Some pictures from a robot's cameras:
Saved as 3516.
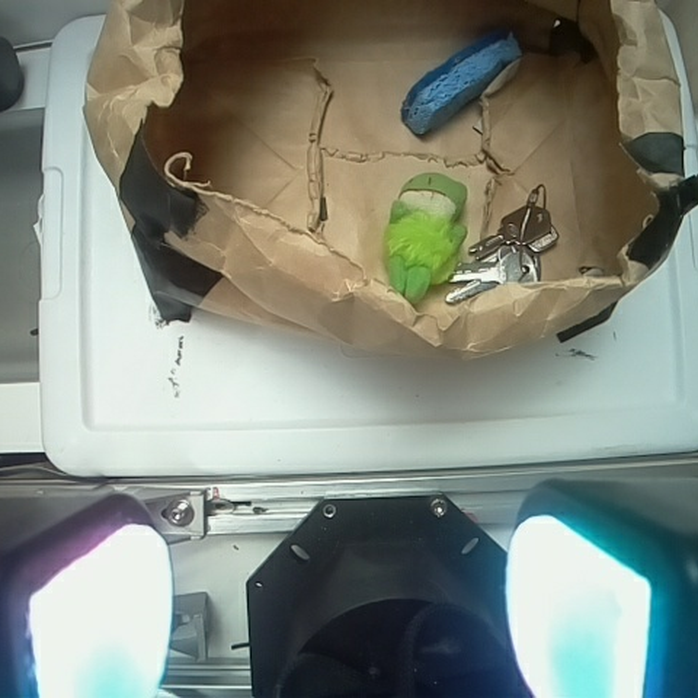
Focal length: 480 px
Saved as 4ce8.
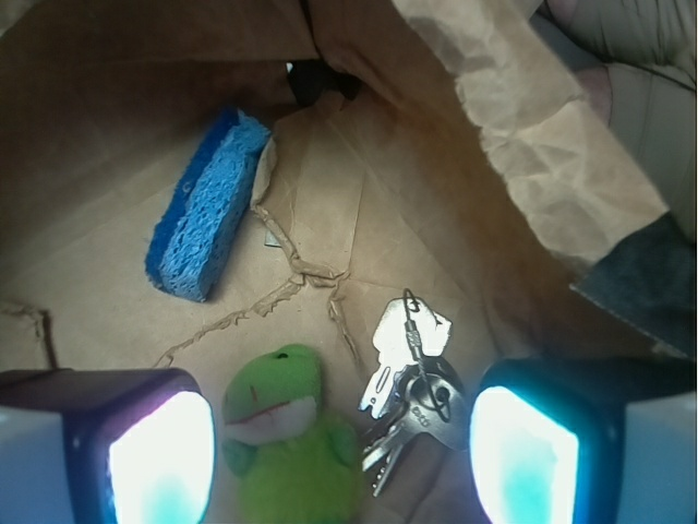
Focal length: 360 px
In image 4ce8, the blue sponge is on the left.
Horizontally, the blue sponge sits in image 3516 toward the right.
